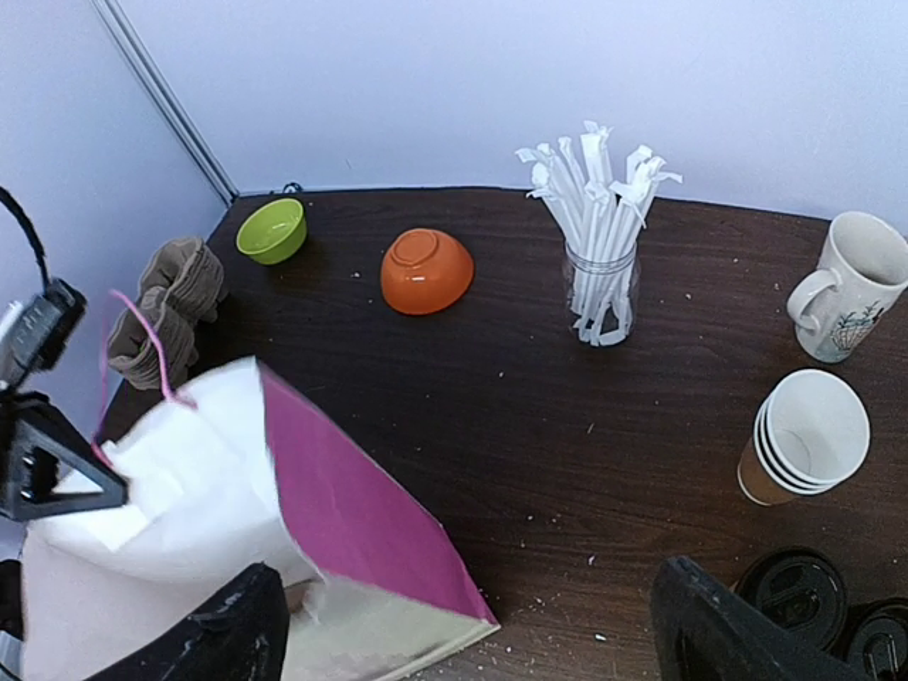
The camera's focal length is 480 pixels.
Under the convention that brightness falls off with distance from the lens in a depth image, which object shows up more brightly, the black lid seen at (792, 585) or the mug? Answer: The black lid
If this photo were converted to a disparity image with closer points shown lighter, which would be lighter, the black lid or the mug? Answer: The black lid
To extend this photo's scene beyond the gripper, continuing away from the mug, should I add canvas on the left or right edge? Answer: Left
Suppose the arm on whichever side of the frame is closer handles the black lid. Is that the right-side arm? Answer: Yes
